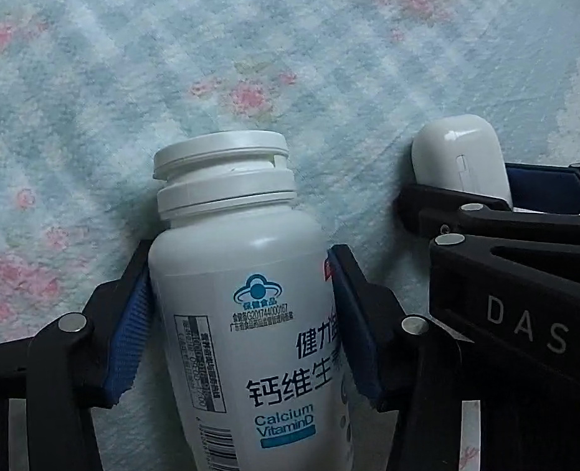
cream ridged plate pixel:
no cream ridged plate visible
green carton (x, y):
not found
